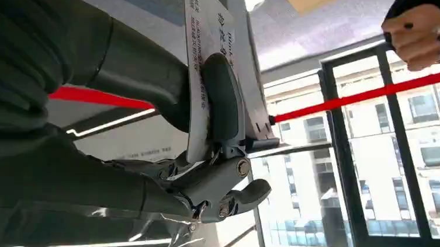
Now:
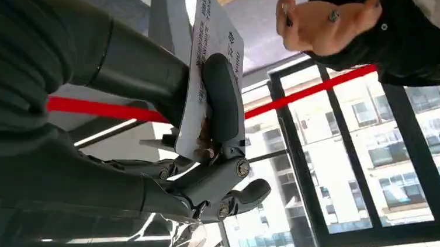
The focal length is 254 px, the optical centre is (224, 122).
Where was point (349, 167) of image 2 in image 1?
[396, 164]
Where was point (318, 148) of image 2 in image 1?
[364, 142]
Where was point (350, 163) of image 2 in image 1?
[399, 160]
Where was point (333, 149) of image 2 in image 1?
[381, 143]
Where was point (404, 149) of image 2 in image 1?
out of view
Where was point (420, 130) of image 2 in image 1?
out of view
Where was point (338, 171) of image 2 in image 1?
[383, 167]
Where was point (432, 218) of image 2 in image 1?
out of view
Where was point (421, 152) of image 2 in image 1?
out of view
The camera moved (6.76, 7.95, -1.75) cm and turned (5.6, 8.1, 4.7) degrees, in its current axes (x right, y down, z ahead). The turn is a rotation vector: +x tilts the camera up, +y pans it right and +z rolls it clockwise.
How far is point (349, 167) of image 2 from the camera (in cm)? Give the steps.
In image 1: (396, 164)
Lens distortion: small
With the camera's turn undone = (396, 164) rotated by (-5.6, -8.1, -4.7) degrees = (354, 173)
Shift in y = 173 - 167 = 6 px, too small to triangulate
Estimated depth ≈ 314.4 cm
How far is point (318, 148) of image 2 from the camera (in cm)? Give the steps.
In image 1: (364, 142)
Lens distortion: small
With the camera's turn undone = (364, 142) rotated by (-5.6, -8.1, -4.7) degrees = (323, 156)
Shift in y = 156 - 148 = 8 px, too small to triangulate
Estimated depth ≈ 335.2 cm
